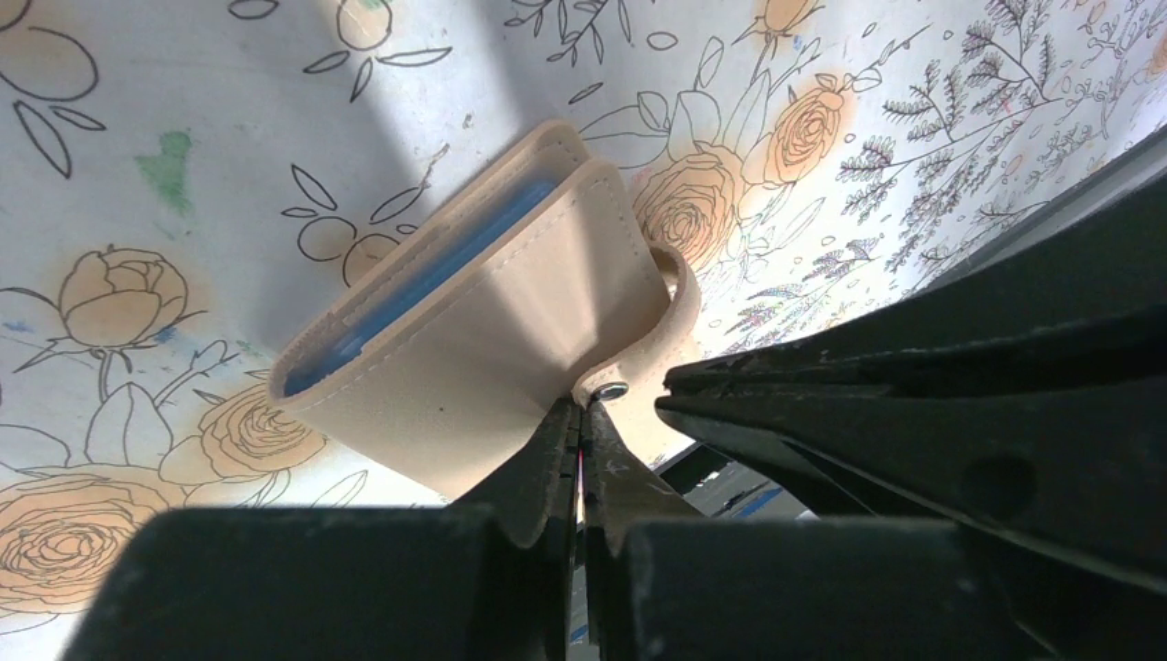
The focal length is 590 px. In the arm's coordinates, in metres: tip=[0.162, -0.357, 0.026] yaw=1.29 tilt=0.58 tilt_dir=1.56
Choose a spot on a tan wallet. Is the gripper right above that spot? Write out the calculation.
Tan wallet: pixel (560, 317)
Spot straight below the gripper: (547, 373)
Offset right in the picture: about -0.004 m
Offset up in the picture: about 0.032 m
Picture right, in the arm's axes = (cos(yaw), sin(yaw)) = (cos(1.29), sin(1.29)) = (0.277, 0.961)
Picture up, in the arm's axes = (-sin(yaw), cos(yaw)) = (-0.961, 0.277)
Move = offset right * picture right + offset up * picture up = -0.004 * (0.277, 0.961) + 0.032 * (-0.961, 0.277) = (-0.032, 0.005) m
New position = tip + move = (0.162, -0.357) + (-0.032, 0.005) = (0.130, -0.352) m
Distance to move = sqrt((-0.032)^2 + 0.005^2) = 0.032 m
Lined up (within 0.02 m)? 0.032 >= 0.02, so no
